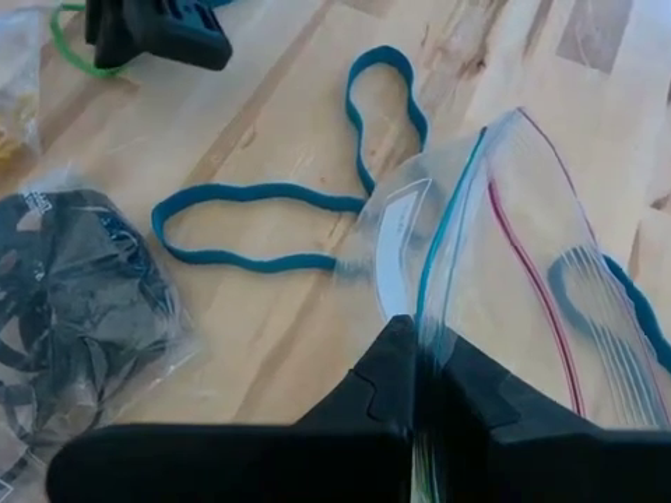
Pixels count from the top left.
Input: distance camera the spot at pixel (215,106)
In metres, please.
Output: Roughly 0.324 metres
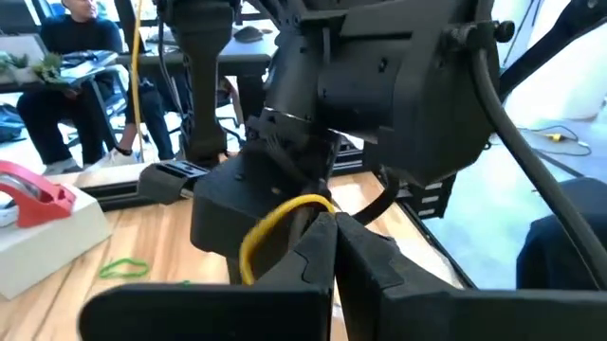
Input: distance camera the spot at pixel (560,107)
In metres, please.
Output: Roughly 2.149 metres
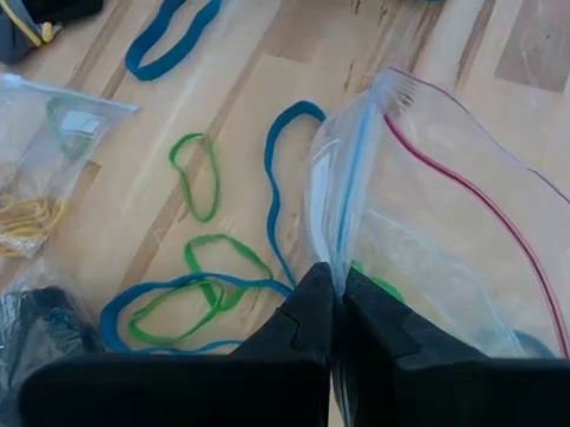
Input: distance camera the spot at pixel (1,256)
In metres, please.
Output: Roughly 0.322 metres
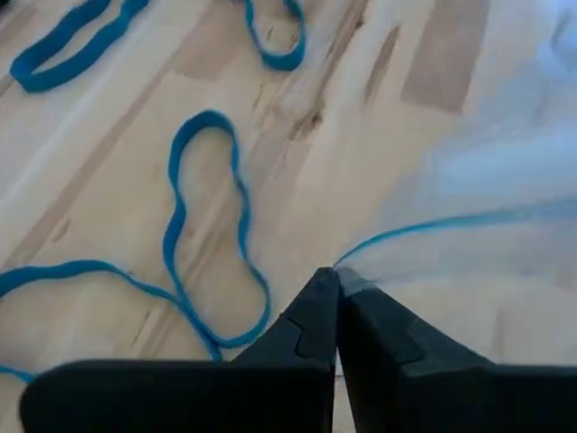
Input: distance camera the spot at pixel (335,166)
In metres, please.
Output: Roughly 0.255 metres
